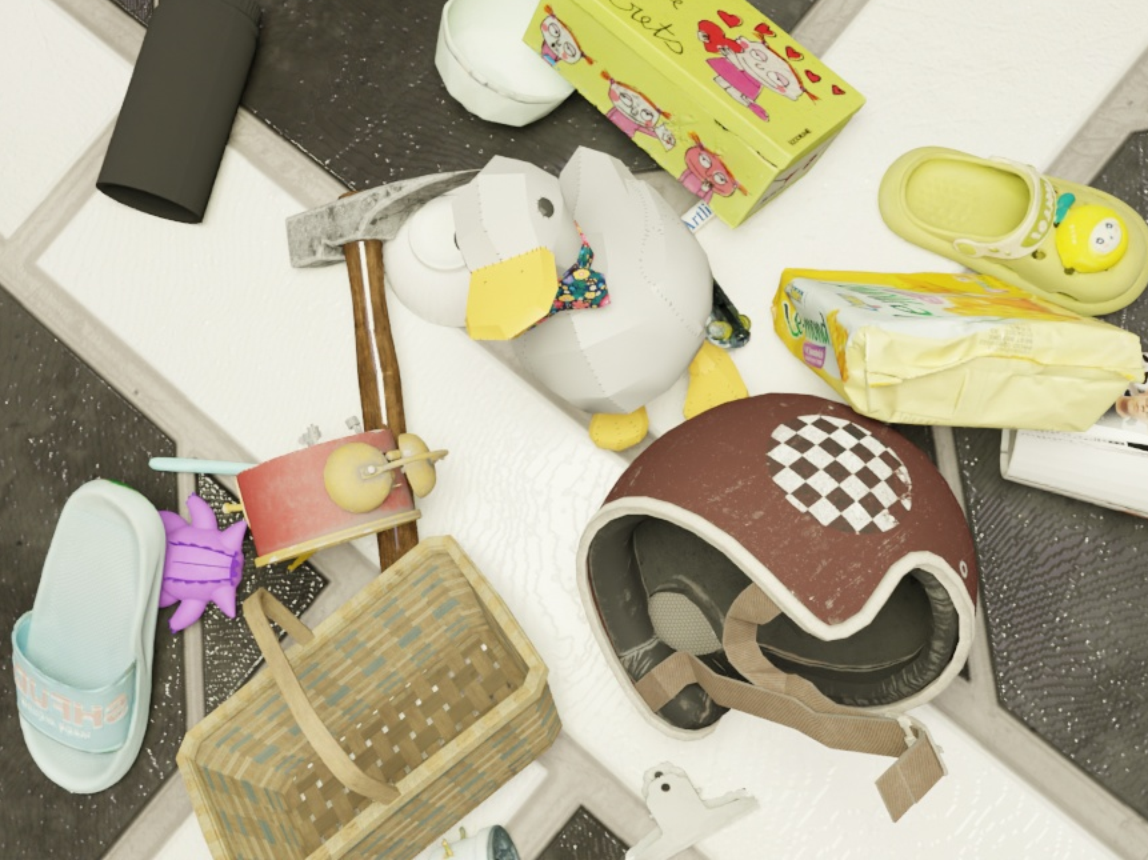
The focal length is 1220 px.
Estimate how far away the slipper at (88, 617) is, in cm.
88.4
